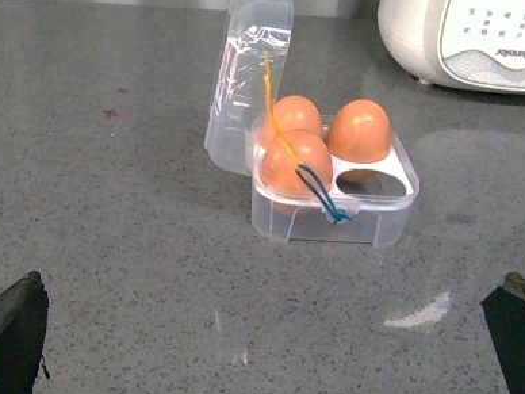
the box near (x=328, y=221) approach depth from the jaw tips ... 7 inches
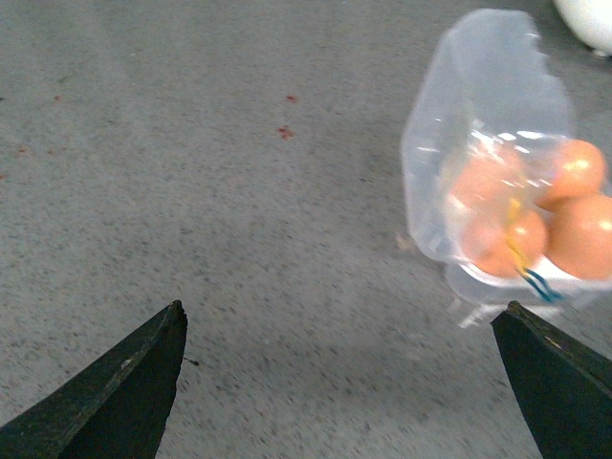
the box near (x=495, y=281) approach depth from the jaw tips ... 4 inches
